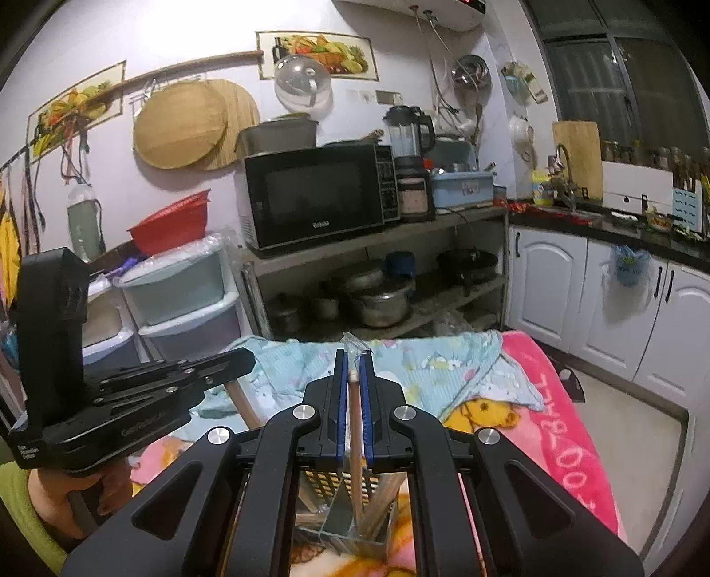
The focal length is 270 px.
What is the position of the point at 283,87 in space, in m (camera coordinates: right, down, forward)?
(-0.285, -0.839, 0.862)

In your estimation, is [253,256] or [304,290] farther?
[304,290]

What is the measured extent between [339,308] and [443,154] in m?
0.846

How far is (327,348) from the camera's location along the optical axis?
600 millimetres

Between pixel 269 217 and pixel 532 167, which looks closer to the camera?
pixel 269 217

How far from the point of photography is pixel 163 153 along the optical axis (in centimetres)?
71.4

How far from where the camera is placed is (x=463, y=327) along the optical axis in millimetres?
1115

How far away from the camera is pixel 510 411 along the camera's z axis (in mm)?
373

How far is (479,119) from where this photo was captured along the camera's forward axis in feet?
4.055

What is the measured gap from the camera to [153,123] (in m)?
0.655

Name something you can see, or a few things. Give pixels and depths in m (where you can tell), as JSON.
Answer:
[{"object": "wooden chopstick", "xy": [355, 422]}, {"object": "pink blanket", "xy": [568, 422], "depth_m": 0.304}, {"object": "microwave", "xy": [315, 195], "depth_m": 0.716}, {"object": "holder", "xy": [329, 482], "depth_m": 0.247}]

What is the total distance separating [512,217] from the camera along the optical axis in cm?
113.0

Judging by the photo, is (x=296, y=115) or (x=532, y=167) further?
(x=532, y=167)

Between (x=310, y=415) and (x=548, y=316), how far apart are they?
56.14 inches

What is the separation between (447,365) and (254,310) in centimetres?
50.6

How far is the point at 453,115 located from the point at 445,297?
108.8 cm

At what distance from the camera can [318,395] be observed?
8.9 cm

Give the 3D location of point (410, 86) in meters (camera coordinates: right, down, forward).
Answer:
(0.309, -1.092, 1.126)
